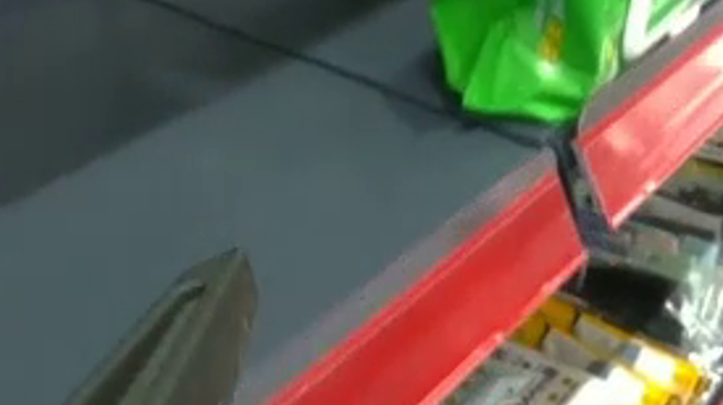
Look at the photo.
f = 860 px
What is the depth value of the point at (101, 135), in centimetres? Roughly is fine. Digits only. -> 37
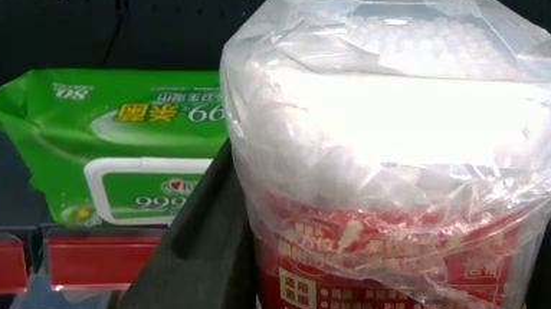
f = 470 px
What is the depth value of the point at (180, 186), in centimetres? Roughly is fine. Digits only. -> 26
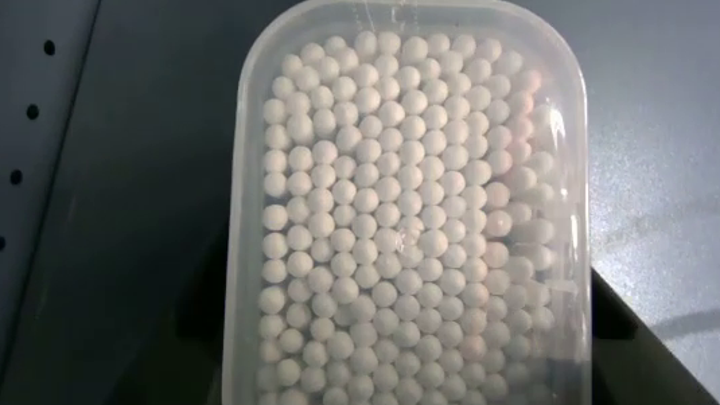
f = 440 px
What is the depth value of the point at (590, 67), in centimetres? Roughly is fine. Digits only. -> 19
